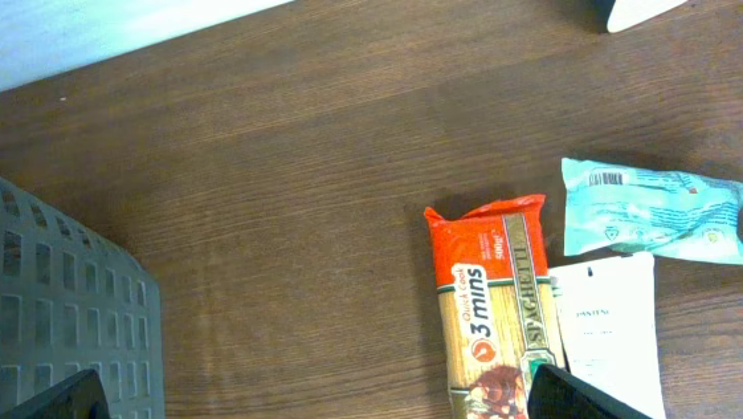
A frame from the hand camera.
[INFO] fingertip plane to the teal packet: 22.2 cm
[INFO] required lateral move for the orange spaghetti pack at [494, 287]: right
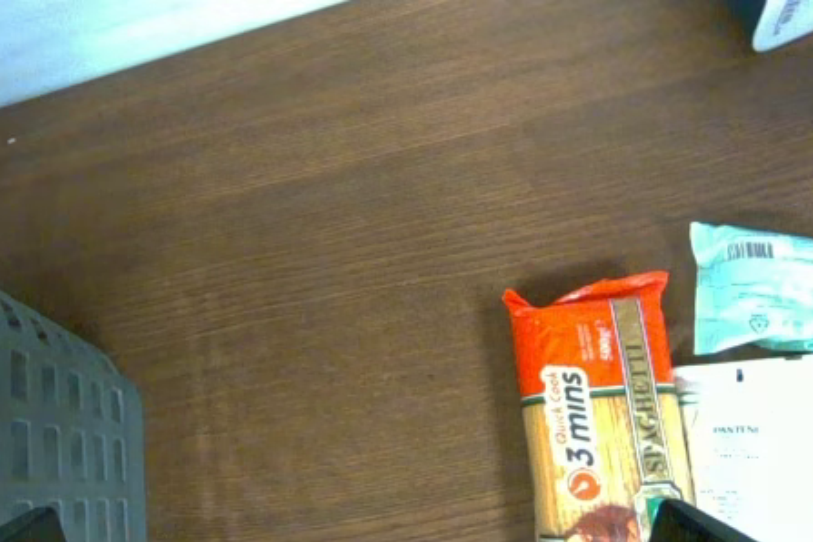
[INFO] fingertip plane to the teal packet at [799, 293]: 22.7 cm
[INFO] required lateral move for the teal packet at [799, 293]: right
